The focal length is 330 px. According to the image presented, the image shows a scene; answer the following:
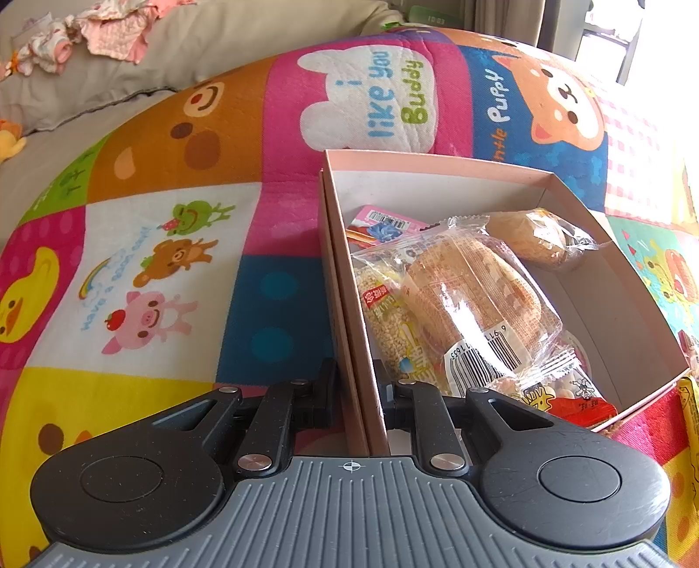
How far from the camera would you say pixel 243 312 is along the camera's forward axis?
0.622ft

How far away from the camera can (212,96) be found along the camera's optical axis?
25.5 cm

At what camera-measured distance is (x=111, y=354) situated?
6.43 inches

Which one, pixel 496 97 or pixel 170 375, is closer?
pixel 170 375

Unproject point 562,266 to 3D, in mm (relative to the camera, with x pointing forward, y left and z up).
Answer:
(200, -152, 16)

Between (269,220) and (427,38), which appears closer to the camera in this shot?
(269,220)

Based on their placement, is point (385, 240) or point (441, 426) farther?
point (385, 240)

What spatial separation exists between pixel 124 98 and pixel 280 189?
2.919 feet

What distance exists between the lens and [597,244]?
0.592ft

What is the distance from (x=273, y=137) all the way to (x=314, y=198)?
0.230ft

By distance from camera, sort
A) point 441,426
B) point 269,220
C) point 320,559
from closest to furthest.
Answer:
point 320,559 → point 441,426 → point 269,220

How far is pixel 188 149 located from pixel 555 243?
0.31 m

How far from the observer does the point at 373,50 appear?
0.879 feet

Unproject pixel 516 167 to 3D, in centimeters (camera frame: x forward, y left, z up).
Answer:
(21.8, -12.8, 9.4)

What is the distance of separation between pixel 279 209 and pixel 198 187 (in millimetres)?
87

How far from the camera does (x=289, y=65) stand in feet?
0.86

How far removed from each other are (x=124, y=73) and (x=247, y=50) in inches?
15.54

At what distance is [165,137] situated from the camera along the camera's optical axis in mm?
252

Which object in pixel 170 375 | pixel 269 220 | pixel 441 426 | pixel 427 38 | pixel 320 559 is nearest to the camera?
pixel 320 559

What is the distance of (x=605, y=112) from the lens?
27.6 cm

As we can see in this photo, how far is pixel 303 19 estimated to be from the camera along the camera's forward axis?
631mm

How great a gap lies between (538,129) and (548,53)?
0.20 m

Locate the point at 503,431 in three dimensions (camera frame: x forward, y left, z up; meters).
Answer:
(0.067, -0.036, -0.034)
